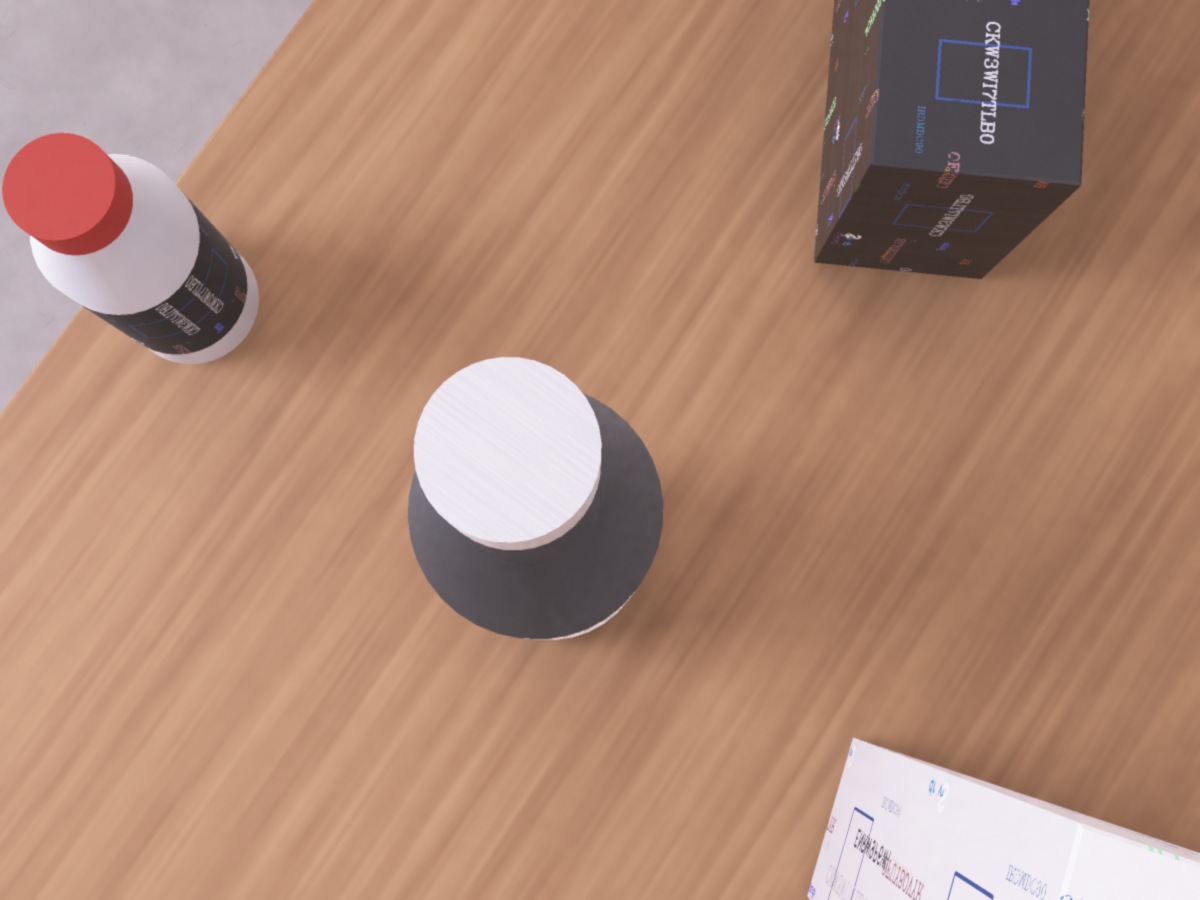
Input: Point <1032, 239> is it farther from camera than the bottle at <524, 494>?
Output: yes
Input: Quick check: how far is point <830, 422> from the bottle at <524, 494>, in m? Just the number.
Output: 0.255
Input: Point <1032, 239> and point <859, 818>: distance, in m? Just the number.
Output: 0.214
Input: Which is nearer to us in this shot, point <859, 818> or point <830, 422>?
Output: point <859, 818>
